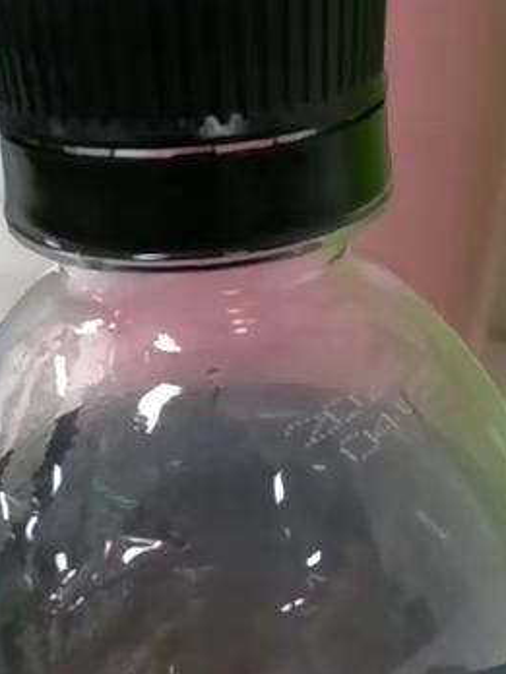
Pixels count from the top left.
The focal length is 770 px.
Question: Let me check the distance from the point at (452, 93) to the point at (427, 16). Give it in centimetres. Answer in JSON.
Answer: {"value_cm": 2.3}

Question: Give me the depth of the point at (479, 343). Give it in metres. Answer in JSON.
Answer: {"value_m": 0.287}

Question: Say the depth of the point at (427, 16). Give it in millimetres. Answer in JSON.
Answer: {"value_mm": 198}

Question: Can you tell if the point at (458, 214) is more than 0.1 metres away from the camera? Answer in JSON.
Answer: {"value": true}

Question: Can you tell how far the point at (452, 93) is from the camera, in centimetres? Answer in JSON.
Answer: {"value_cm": 21.3}

